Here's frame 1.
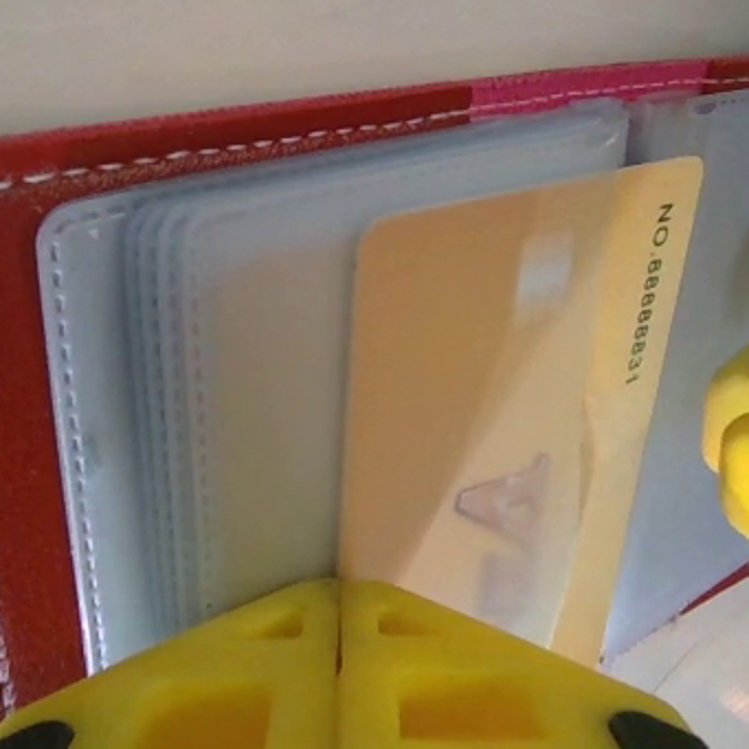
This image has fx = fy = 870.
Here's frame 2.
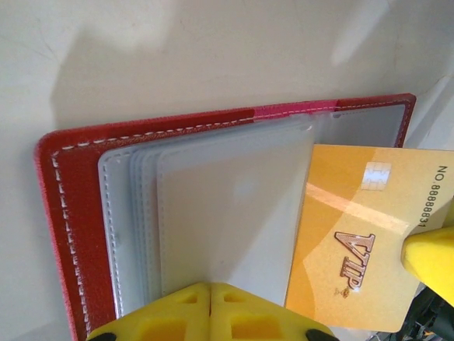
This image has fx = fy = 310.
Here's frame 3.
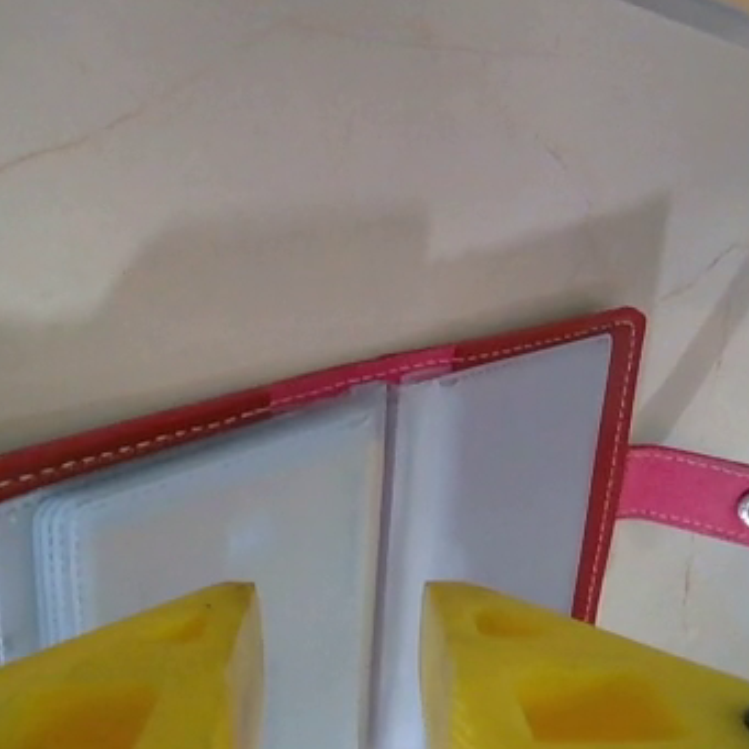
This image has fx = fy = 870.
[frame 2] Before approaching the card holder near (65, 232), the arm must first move 0.031 metres left and 0.035 metres up.
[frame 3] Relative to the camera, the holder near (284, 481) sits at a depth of 0.134 metres.
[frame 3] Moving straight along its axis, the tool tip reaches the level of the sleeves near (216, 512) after 0.032 metres.
